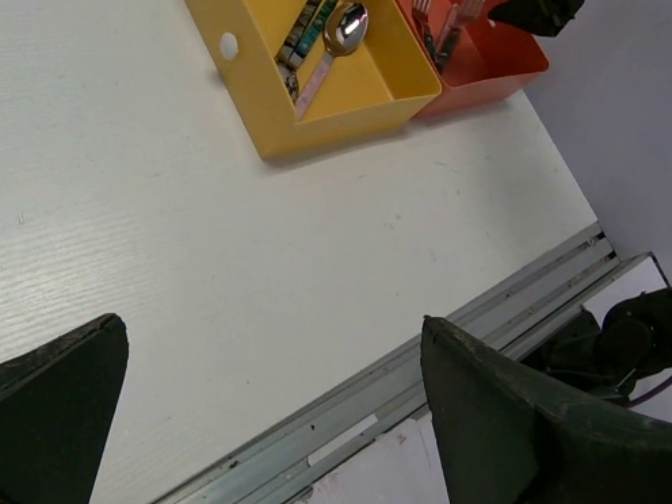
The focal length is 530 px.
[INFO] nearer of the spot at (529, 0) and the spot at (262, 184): the spot at (262, 184)
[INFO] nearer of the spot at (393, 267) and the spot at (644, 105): the spot at (393, 267)
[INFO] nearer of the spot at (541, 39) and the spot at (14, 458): the spot at (14, 458)
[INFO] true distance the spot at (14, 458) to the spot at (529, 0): 62.9 centimeters
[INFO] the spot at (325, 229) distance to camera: 47.5 centimeters
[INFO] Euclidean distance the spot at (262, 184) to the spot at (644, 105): 52.6 centimeters
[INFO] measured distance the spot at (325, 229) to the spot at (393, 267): 7.7 centimeters
